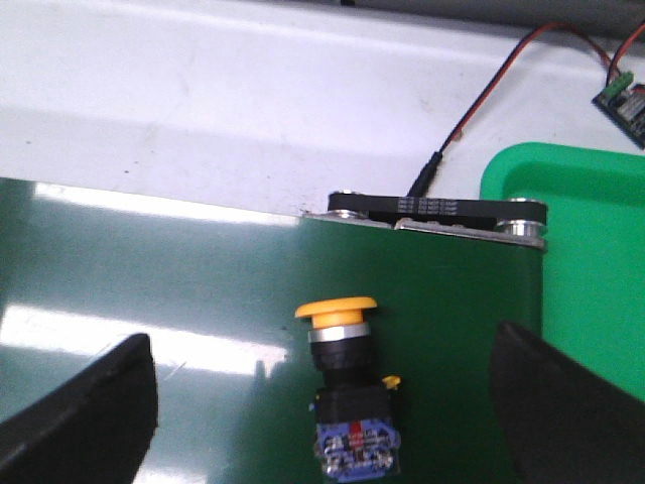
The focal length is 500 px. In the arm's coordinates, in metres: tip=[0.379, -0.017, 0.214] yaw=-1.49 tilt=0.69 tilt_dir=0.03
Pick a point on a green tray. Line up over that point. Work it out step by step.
Green tray: pixel (592, 189)
Going straight down, the gripper lands at: (322, 382)
Error right in the picture ≈ 0.179 m
Error up in the picture ≈ 0.118 m
Picture right, in the arm's axes = (cos(yaw), sin(yaw)) = (cos(-1.49), sin(-1.49)) = (0.081, -0.997)
Picture up, in the arm's axes = (-sin(yaw), cos(yaw)) = (0.997, 0.081)
Move = error right × picture right + error up × picture up = 0.179 × (0.081, -0.997) + 0.118 × (0.997, 0.081) = (0.132, -0.169) m
Target = tip + move = (0.379, -0.017) + (0.132, -0.169) = (0.511, -0.186) m
Length of the move = √(0.132² + (-0.169)²) = 0.214 m
Lined up before moving (within 0.02 m)? 0.214 ≥ 0.02, so no
